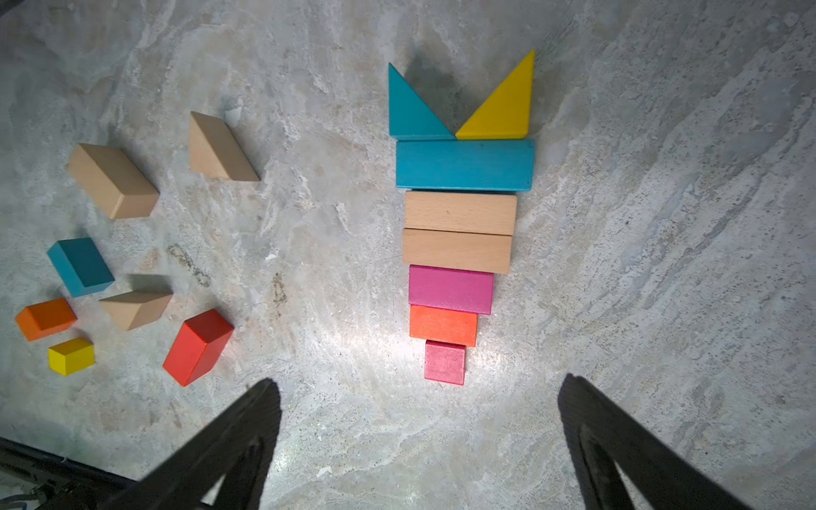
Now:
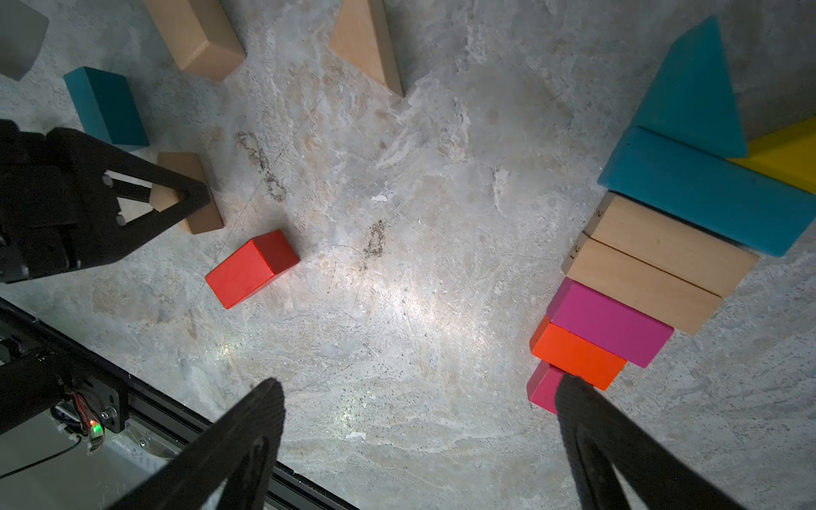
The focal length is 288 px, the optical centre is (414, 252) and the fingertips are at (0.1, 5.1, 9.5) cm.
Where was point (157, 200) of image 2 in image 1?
[126, 319]
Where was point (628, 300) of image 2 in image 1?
[452, 264]
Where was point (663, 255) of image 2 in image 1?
[456, 221]
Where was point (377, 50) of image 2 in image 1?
[218, 160]
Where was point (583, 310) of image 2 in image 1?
[429, 285]
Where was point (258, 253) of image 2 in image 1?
[191, 330]
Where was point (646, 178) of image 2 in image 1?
[416, 172]
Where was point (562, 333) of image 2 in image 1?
[425, 310]
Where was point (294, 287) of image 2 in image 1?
[236, 351]
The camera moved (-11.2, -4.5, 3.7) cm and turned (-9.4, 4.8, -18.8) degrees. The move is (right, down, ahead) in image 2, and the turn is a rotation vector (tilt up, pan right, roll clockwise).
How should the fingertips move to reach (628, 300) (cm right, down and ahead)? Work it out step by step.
In image 1: (452, 264)
Lens distortion: small
With the camera's turn undone = (452, 264) rotated by (9.4, -4.8, 18.8) degrees = (430, 225)
Shift in x = 430 - 628 = -198 px
Pixels from centre = 430 - 414 = 16 px
Depth = (focal length × move right - pixels from centre × move ahead) / shift = (288 × (-11.2) - 16 × 3.7) / (-198) = (-3225.6 - 59.2) / (-198) = -3284.8 / (-198) = 16.6 cm
Right of the camera ≈ 12.3 cm
Down from the camera ≈ 2.6 cm
From the fingertips = (right, down, depth) - fingertips = (12.3, 2.6, 16.6) - (0.1, 5.1, 9.5) = (12.2, -2.5, 7.1) cm
Between the fingers? no
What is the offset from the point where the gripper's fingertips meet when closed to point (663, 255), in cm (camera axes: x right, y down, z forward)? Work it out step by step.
In image 1: (456, 221)
Lens distortion: small
With the camera's turn undone = (456, 221) rotated by (9.4, -4.8, 18.8) degrees = (448, 185)
Shift in x = 448 - 663 = -215 px
Pixels from centre = 448 - 414 = 34 px
Depth = (focal length × move right - pixels from centre × move ahead) / shift = (288 × (-11.2) - 34 × 3.7) / (-215) = (-3225.6 - 125.8) / (-215) = -3351.4 / (-215) = 15.6 cm
Right of the camera = (x - centre x) × depth / focal length = (663 - 414) × 15.6 / 288 = 13.5 cm
Down from the camera = (y - centre y) × depth / focal length = (255 - 252) × 15.6 / 288 = 0.2 cm
From the fingertips = (right, down, depth) - fingertips = (13.5, 0.2, 15.6) - (0.1, 5.1, 9.5) = (13.4, -4.9, 6.1) cm
Between the fingers? no
